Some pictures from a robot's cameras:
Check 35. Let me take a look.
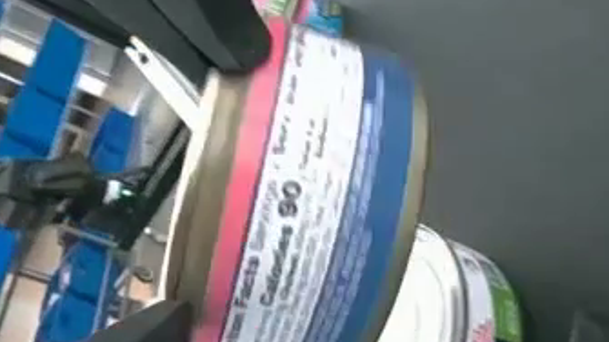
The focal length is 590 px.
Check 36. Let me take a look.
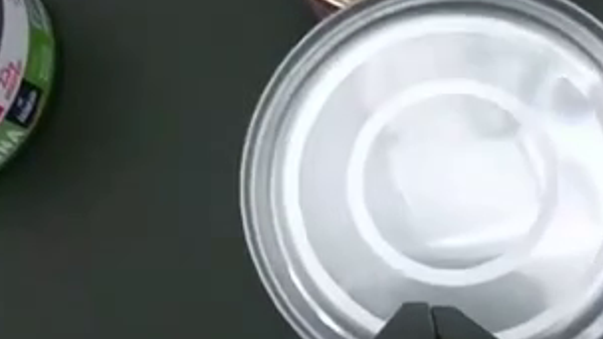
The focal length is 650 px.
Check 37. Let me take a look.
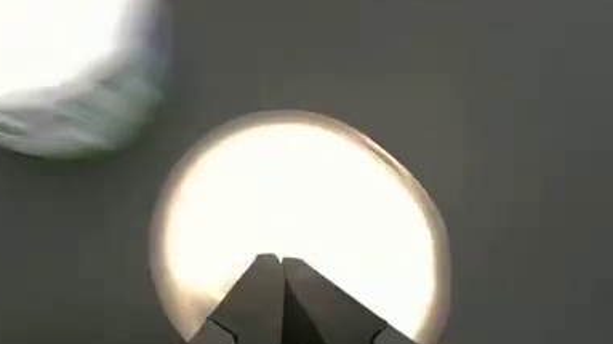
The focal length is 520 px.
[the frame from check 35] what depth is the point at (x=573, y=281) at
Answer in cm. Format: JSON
{"answer_cm": 18.6}
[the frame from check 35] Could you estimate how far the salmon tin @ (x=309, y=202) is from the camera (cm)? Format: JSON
{"answer_cm": 10.7}
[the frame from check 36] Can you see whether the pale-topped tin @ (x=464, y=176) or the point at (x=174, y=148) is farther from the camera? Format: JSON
{"answer": "point at (x=174, y=148)"}
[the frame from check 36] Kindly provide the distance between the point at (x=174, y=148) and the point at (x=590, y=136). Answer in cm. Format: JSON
{"answer_cm": 13.0}
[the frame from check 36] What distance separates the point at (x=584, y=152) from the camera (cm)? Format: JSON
{"answer_cm": 12.5}
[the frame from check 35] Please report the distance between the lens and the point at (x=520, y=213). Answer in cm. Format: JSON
{"answer_cm": 21.6}
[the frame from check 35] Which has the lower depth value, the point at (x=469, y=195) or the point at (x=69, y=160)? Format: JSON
{"answer": "point at (x=469, y=195)"}
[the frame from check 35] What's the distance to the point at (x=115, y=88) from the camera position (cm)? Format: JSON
{"answer_cm": 428.4}
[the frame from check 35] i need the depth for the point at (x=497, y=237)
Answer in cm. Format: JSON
{"answer_cm": 22.1}
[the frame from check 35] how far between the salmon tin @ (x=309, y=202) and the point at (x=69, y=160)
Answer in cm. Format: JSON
{"answer_cm": 63.6}
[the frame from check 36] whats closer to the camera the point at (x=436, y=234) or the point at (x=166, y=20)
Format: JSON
{"answer": "point at (x=436, y=234)"}
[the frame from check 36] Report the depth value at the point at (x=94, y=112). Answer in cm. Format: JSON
{"answer_cm": 22.1}
